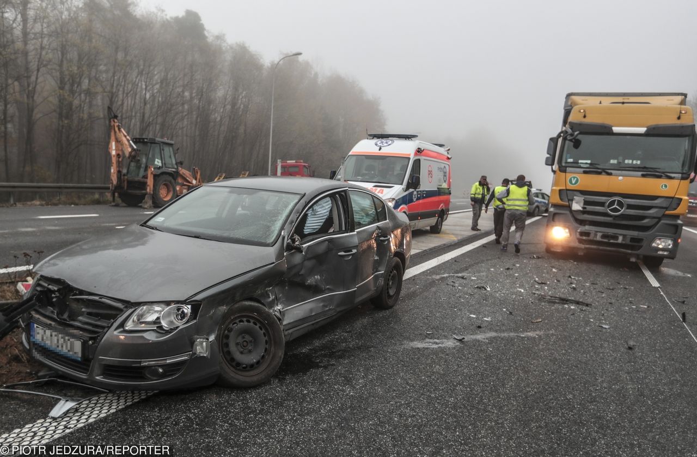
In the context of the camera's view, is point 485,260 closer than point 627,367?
No

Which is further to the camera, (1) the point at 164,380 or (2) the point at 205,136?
(2) the point at 205,136

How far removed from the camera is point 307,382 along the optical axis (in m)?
3.50

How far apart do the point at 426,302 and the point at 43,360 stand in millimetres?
4189

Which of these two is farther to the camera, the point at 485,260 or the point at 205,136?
the point at 205,136

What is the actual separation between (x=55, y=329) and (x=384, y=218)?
3.47m

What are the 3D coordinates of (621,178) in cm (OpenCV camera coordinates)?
(499, -92, 868)

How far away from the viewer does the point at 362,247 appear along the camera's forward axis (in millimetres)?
4719

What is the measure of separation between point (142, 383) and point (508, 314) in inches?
169

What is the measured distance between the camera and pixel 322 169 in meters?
56.8

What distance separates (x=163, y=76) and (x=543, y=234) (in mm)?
30679

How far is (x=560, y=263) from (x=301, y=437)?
8199 millimetres

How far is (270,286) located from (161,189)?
1630 cm

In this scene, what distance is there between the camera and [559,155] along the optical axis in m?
9.41

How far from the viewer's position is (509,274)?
8219 millimetres

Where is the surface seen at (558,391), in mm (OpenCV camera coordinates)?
(1616, 1248, 3650)

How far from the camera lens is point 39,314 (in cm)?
305

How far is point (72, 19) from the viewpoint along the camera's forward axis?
26.7 metres

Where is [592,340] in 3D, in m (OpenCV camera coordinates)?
(2.54, 1.16, 4.94)

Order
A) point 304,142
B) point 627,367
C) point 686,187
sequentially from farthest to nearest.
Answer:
1. point 304,142
2. point 686,187
3. point 627,367

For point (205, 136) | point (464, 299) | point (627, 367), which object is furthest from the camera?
point (205, 136)

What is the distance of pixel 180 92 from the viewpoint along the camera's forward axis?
36688 millimetres

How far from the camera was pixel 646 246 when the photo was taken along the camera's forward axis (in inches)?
342
